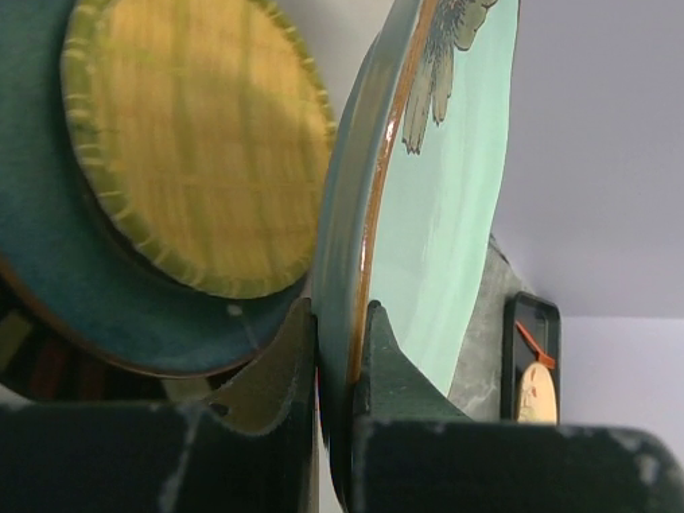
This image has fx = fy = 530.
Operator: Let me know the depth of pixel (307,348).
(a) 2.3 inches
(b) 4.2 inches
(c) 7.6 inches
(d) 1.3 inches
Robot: b
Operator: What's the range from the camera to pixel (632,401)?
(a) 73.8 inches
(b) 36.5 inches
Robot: b
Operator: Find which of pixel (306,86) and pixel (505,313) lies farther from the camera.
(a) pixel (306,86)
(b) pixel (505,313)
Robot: b
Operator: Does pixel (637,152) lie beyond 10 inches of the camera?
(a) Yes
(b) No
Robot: a
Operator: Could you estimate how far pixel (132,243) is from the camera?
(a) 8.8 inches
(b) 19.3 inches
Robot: a
